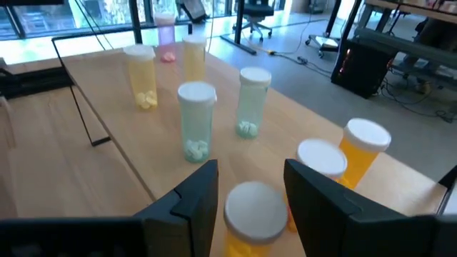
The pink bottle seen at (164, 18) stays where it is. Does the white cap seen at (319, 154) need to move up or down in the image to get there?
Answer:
up
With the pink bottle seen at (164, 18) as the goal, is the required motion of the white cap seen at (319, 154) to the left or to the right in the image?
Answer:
left
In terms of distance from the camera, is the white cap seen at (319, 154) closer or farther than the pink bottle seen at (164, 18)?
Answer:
closer
